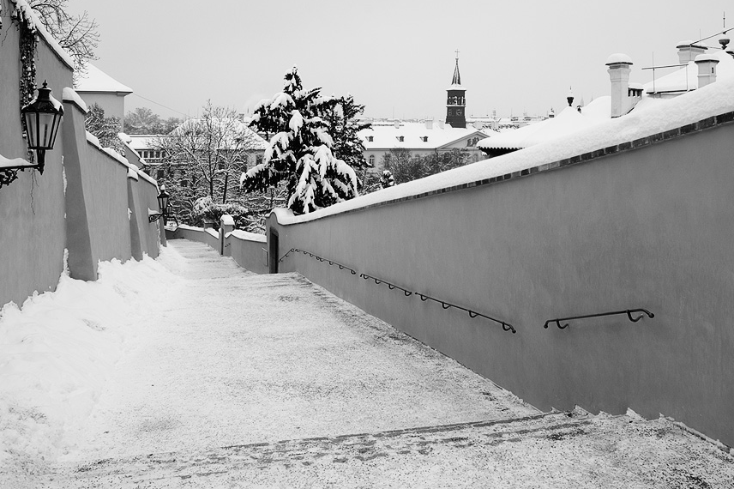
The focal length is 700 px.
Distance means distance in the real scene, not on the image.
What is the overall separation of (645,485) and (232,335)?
6.66 metres

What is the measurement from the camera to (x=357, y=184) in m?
30.0

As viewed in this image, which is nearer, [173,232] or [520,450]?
[520,450]

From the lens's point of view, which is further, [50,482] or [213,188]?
[213,188]

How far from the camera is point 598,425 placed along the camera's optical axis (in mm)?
4087

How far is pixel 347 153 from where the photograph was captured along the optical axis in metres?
36.6

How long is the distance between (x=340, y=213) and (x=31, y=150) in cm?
667

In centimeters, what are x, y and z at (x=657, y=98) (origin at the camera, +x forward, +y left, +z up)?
(2355, -995, 501)

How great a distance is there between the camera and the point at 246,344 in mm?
8485

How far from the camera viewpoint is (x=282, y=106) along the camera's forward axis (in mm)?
30549

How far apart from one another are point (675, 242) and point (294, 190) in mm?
26611

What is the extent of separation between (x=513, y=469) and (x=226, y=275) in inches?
876

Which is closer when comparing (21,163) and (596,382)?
(596,382)

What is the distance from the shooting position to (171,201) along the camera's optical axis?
55946mm

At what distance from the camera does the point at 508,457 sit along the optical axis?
3.65 m

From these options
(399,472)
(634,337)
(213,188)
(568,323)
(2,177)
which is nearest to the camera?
(399,472)

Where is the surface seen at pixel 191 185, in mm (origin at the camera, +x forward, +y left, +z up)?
(56090, 13992, 4693)

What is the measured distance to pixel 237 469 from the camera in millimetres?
3651

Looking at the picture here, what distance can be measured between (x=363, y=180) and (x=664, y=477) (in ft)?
142

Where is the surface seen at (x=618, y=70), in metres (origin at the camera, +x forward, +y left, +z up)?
(22.58, -8.26, 5.70)

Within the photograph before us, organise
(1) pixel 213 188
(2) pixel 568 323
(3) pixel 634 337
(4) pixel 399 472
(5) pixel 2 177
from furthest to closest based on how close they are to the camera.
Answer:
(1) pixel 213 188 > (5) pixel 2 177 > (2) pixel 568 323 > (3) pixel 634 337 > (4) pixel 399 472

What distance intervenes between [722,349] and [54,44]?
8.58m

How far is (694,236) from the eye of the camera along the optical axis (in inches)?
145
